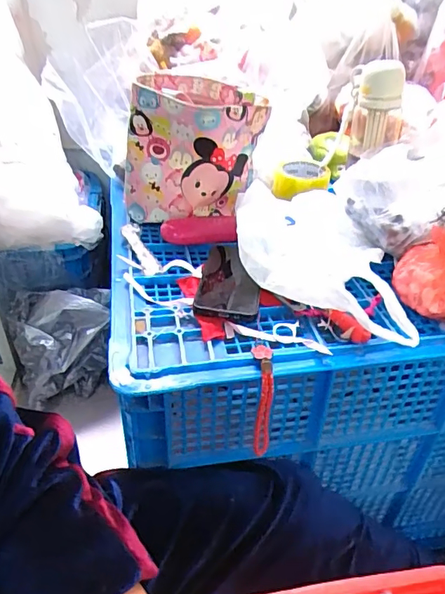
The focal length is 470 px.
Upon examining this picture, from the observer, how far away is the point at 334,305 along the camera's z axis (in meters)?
0.553

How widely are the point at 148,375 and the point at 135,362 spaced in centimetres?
2.3

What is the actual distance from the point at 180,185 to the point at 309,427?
399 millimetres

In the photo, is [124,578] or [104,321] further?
[104,321]

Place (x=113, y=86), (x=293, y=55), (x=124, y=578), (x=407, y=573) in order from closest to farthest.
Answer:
(x=124, y=578)
(x=407, y=573)
(x=113, y=86)
(x=293, y=55)

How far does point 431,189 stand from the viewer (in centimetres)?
59.9

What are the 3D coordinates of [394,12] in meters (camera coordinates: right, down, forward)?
(0.370, -0.613, 1.020)

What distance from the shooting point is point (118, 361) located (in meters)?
0.513

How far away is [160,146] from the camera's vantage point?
707 mm

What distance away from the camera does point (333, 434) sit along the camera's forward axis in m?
0.611

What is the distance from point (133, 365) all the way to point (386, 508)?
0.495 meters

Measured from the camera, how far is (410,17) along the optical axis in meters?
1.107

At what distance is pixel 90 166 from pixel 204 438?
0.833 meters

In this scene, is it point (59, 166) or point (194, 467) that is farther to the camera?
point (59, 166)

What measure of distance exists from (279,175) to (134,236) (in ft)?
0.927

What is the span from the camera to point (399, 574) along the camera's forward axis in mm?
446

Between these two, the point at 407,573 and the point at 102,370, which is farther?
the point at 102,370

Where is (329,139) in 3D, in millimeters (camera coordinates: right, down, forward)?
(220, -324, 972)

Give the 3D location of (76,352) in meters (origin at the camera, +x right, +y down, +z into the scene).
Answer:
(-0.317, 0.120, 1.030)

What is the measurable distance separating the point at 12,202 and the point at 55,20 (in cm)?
52.2

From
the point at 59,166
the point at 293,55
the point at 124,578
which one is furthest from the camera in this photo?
the point at 59,166

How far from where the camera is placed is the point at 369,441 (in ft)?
2.087

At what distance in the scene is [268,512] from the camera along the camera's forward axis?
0.546 metres
